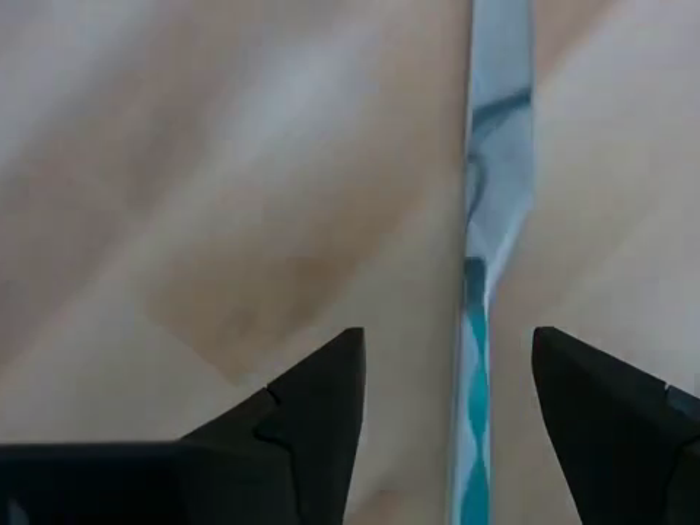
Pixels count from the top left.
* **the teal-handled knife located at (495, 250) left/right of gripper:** Right.
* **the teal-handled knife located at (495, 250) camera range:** 12.3 centimetres.
